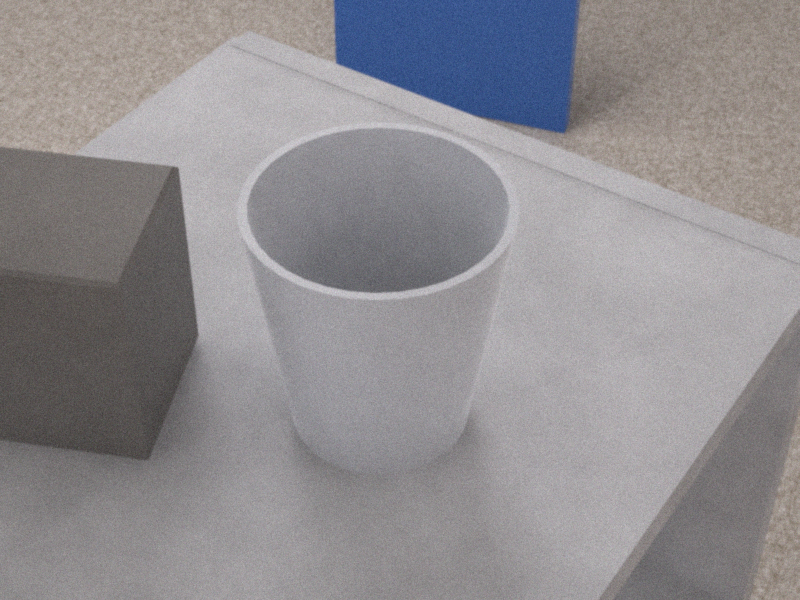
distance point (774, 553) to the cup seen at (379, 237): 168 cm
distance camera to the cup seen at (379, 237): 52 cm
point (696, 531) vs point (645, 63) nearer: point (696, 531)
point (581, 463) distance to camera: 50 cm
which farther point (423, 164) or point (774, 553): point (774, 553)
